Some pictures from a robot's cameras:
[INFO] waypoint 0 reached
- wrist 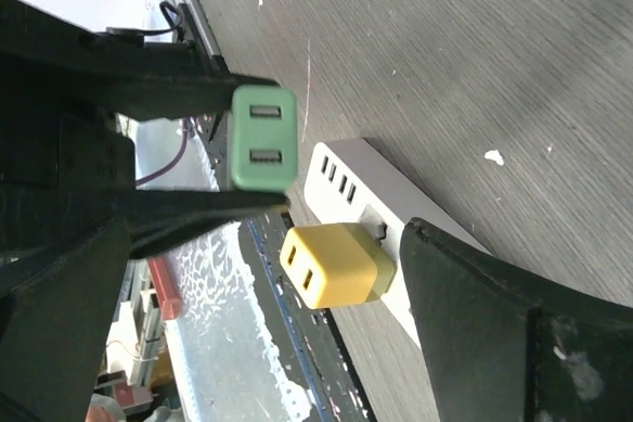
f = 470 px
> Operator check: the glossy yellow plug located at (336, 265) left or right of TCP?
It's right for the glossy yellow plug located at (336, 265).
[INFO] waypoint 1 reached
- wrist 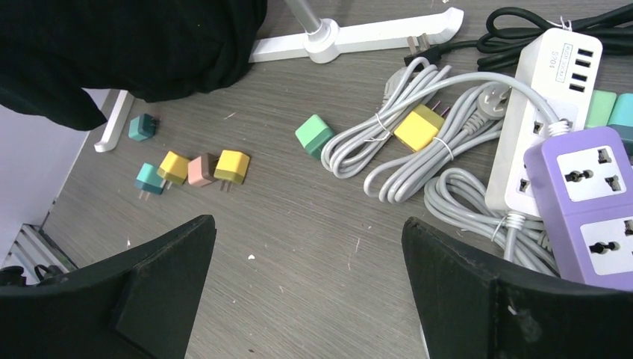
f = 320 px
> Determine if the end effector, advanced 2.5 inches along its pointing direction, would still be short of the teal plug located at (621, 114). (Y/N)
Y
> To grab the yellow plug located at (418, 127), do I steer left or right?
That's right.
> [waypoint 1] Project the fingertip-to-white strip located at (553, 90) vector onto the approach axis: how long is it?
The white strip located at (553, 90) is 5.7 inches ahead.
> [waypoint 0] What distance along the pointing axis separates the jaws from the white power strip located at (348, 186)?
Looks like 3.3 inches.
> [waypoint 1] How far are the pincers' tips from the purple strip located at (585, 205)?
7.9 inches, roughly.
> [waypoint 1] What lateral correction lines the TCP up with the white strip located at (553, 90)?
Just about 7.9 inches to the right.
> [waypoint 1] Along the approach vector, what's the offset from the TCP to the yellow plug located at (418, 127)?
Approx. 7.5 inches.
